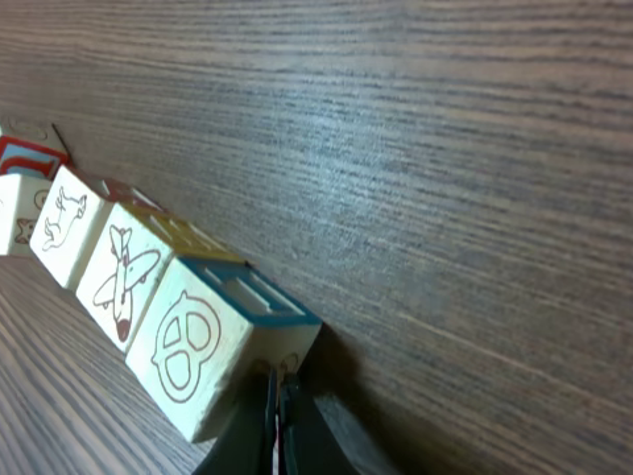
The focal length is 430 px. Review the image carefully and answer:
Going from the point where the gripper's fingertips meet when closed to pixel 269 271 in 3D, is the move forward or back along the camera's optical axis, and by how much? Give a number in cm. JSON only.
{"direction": "forward", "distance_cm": 2.7}

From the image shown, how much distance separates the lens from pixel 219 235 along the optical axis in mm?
132

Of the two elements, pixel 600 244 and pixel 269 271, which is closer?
pixel 600 244

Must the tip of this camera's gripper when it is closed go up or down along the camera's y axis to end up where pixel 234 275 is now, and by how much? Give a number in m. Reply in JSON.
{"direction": "up", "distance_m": 0.025}

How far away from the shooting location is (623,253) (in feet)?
0.274

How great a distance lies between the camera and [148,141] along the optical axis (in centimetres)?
15.7

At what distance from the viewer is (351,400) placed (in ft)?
0.341

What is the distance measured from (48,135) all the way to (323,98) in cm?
13.8

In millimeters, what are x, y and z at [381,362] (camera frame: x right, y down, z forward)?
(15, 29, 102)

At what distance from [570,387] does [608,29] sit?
7.0 cm

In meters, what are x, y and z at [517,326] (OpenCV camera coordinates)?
(0.040, 0.018, 0.090)

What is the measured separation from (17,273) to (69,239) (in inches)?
4.02

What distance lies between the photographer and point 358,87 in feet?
0.380

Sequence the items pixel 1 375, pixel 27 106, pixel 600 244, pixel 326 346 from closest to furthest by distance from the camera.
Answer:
pixel 600 244, pixel 326 346, pixel 1 375, pixel 27 106

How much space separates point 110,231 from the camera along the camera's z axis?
0.366ft

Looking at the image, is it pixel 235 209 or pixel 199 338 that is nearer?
pixel 199 338

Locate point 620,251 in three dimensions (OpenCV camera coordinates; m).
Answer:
(0.056, 0.003, 0.084)

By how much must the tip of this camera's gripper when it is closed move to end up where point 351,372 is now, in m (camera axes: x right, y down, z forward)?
(0.017, -0.002, 0.011)

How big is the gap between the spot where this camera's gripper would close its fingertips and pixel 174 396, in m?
0.022

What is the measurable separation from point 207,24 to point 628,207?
0.449 feet

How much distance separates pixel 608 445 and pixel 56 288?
18.9 centimetres

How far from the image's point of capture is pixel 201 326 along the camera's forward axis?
9.0 cm

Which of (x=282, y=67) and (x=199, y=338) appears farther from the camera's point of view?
(x=282, y=67)

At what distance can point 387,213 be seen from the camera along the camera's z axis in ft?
0.350

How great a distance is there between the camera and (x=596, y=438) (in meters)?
0.081

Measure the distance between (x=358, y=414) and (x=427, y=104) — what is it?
0.076 meters

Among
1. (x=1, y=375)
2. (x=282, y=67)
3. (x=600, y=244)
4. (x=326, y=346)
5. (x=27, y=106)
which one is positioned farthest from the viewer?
(x=27, y=106)
